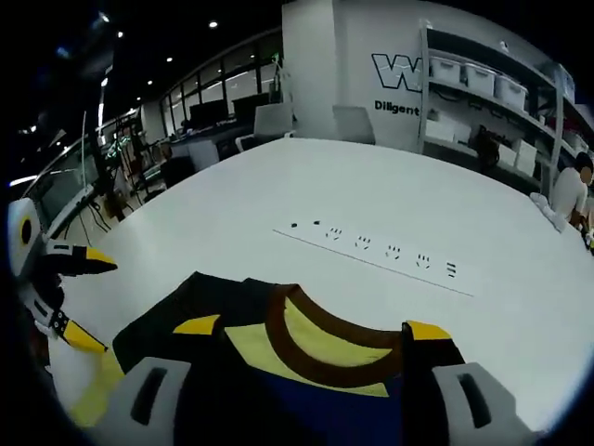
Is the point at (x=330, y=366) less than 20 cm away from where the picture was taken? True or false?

True.

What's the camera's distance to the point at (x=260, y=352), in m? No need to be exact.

Roughly 0.14 m from the viewpoint.

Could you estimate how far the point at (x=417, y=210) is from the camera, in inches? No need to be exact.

Estimated at 12 in.

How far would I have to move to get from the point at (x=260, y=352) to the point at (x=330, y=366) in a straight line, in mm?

~60 mm

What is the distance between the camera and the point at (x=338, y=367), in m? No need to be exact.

Approximately 0.13 m.

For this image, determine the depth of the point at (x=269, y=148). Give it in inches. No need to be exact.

Somewhere near 28 in.

